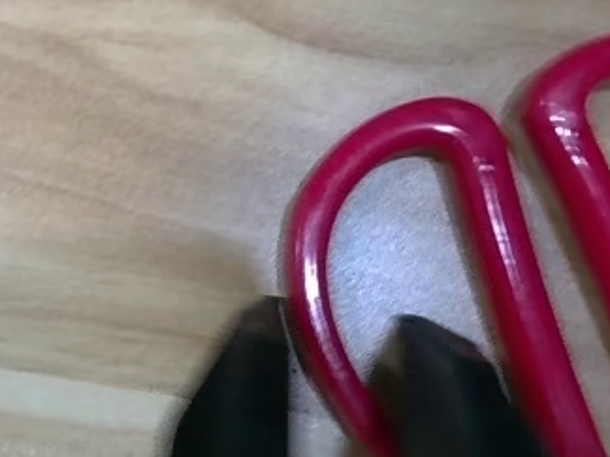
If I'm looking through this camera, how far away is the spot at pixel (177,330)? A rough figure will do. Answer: Seen from the camera, the spot at pixel (177,330) lies at a depth of 12 cm.
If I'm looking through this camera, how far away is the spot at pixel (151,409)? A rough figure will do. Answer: Seen from the camera, the spot at pixel (151,409) lies at a depth of 12 cm.
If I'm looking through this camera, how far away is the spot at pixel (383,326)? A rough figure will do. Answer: Seen from the camera, the spot at pixel (383,326) lies at a depth of 11 cm.
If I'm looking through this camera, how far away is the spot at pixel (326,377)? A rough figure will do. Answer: Seen from the camera, the spot at pixel (326,377) lies at a depth of 11 cm.
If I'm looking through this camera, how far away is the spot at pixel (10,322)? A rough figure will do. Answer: Seen from the camera, the spot at pixel (10,322) lies at a depth of 12 cm.
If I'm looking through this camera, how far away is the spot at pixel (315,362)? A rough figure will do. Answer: Seen from the camera, the spot at pixel (315,362) lies at a depth of 11 cm.
